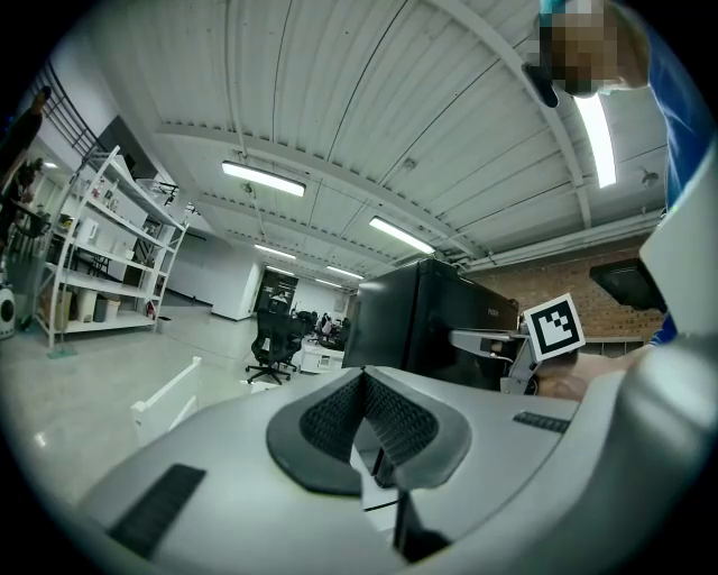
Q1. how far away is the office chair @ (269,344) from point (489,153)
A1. 3.29 m

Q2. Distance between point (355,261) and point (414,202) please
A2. 2.81 m

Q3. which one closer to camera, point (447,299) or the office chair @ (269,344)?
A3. Point (447,299)

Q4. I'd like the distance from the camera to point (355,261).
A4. 4.86 m

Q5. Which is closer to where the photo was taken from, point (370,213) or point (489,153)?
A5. Point (489,153)

